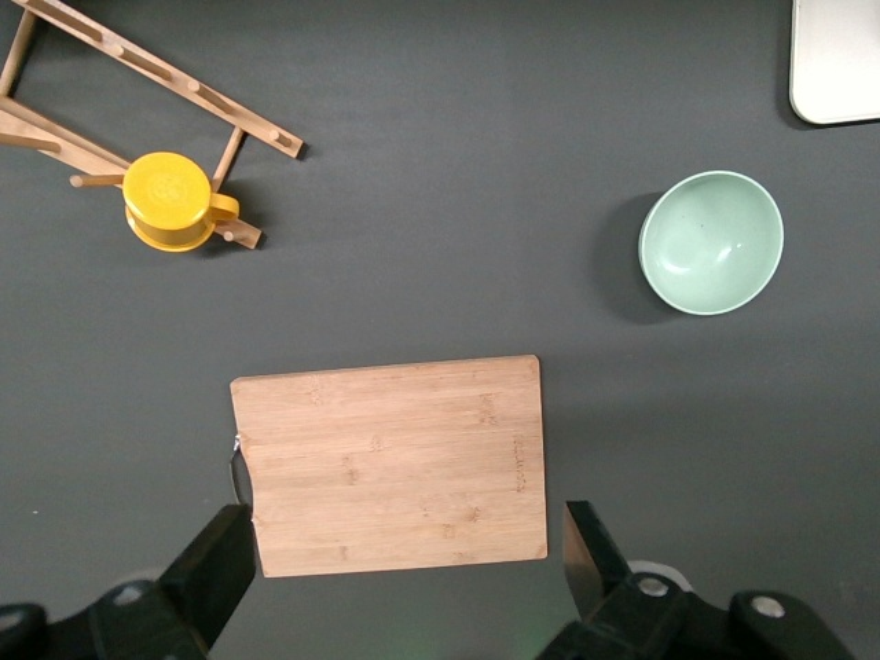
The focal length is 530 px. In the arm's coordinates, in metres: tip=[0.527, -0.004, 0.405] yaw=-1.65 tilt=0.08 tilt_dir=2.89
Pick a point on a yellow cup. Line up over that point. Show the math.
Yellow cup: pixel (172, 206)
Spot straight below the gripper: (440, 328)
Gap right in the picture ≈ -0.220 m
Gap up in the picture ≈ 0.124 m
Picture right, in the arm's axes = (cos(yaw), sin(yaw)) = (cos(-1.65), sin(-1.65)) = (-0.079, -0.997)
Picture up, in the arm's axes = (-sin(yaw), cos(yaw)) = (0.997, -0.079)
Move = gap right × picture right + gap up × picture up = -0.220 × (-0.079, -0.997) + 0.124 × (0.997, -0.079) = (0.141, 0.210) m
Goal = tip + move = (0.527, -0.004) + (0.141, 0.210) = (0.668, 0.206) m
Distance to move = √(0.141² + 0.210²) = 0.253 m
Lined up before moving (within 0.02 m)? 0.253 ≥ 0.02, so no
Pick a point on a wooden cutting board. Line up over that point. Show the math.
Wooden cutting board: pixel (407, 466)
Spot straight below the gripper: (440, 328)
Gap right in the picture ≈ -0.039 m
Gap up in the picture ≈ -0.153 m
Picture right, in the arm's axes = (cos(yaw), sin(yaw)) = (cos(-1.65), sin(-1.65)) = (-0.079, -0.997)
Picture up, in the arm's axes = (-sin(yaw), cos(yaw)) = (0.997, -0.079)
Move = gap right × picture right + gap up × picture up = -0.039 × (-0.079, -0.997) + (-0.153) × (0.997, -0.079) = (-0.149, 0.051) m
Goal = tip + move = (0.527, -0.004) + (-0.149, 0.051) = (0.378, 0.047) m
Distance to move = √((-0.149)² + 0.051²) = 0.157 m
Lined up before moving (within 0.02 m)? 0.157 ≥ 0.02, so no
